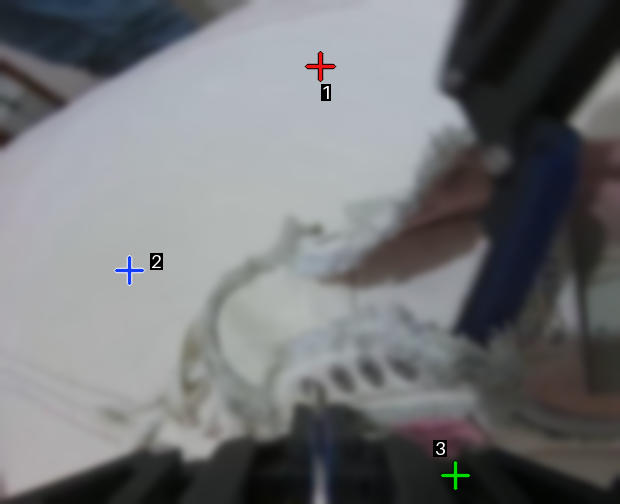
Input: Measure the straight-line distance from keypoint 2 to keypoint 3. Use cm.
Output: ~34.0cm
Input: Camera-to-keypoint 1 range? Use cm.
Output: Depth: 33.4cm.
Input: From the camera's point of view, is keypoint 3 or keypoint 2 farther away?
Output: Keypoint 2 is the farther one.
